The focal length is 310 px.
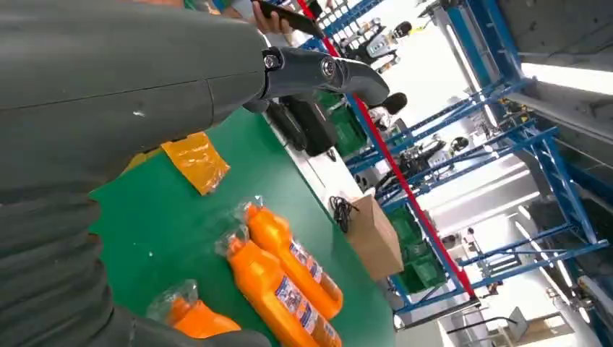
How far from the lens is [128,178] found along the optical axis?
0.417 metres
